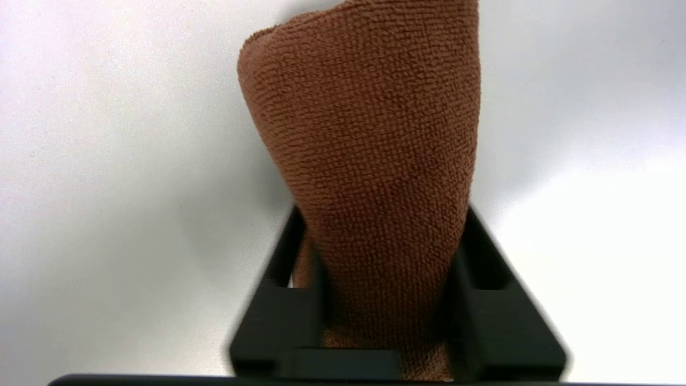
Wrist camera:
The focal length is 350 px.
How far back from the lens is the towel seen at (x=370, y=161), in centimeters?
8.4 cm
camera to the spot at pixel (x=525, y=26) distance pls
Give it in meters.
0.138 m
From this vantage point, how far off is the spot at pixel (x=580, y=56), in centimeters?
14.5 cm
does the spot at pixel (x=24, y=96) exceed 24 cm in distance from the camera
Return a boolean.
false
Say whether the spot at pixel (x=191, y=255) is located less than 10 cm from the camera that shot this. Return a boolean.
false
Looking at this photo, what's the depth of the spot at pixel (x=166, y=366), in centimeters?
16.9 cm
